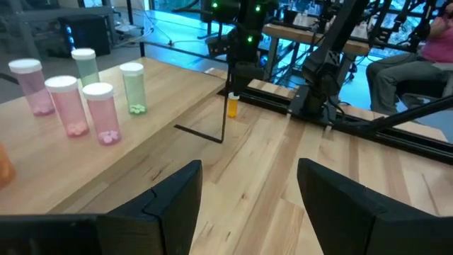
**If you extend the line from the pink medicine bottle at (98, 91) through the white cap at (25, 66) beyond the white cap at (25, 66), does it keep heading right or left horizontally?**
Left

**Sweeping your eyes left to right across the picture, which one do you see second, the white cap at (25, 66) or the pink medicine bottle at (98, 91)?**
The pink medicine bottle

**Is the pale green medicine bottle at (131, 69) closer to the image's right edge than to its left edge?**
No

